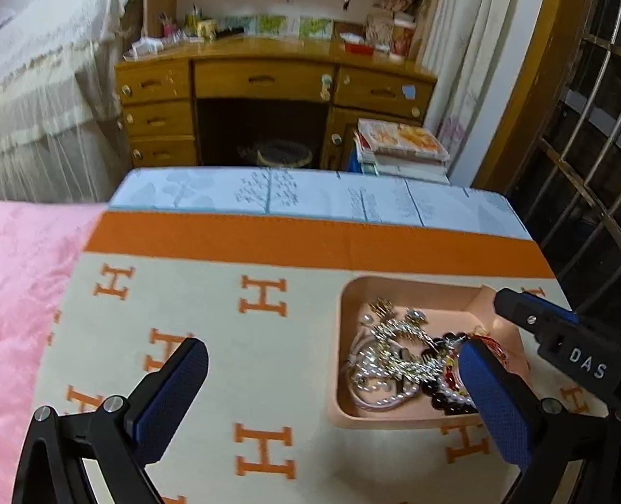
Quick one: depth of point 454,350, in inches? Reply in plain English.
Close to 9.6 inches.
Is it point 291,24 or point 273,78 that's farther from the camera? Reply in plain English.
The more distant is point 291,24.
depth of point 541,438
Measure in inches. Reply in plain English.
It's about 1.9 inches away.
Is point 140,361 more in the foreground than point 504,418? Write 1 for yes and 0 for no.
0
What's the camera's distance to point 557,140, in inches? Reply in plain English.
Maybe 22.6 inches.
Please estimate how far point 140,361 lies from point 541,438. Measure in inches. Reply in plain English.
Close to 11.2 inches.
